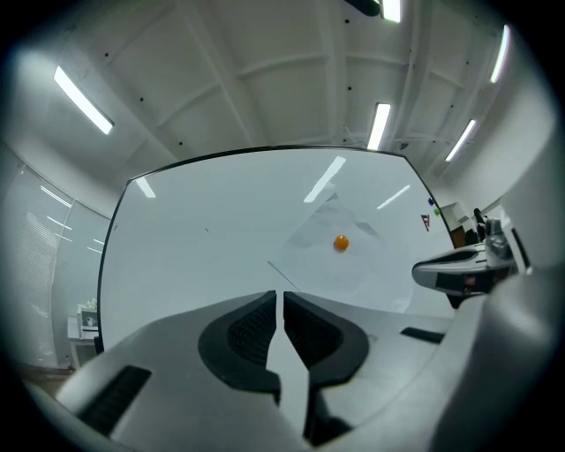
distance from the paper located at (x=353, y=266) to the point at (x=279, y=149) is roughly 40 cm
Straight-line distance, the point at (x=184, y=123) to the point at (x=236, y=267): 294 cm.
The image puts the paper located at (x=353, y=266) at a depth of 24 cm.
